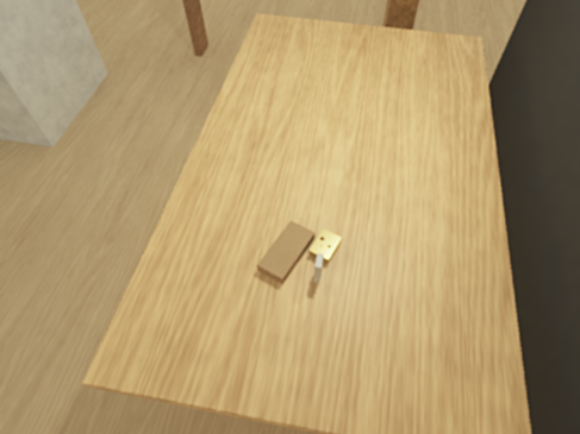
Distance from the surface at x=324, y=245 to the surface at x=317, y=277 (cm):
8
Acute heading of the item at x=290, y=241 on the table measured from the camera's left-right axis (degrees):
58
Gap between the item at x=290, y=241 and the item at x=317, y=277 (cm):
4
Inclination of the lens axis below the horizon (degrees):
54
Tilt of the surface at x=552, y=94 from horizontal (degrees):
90
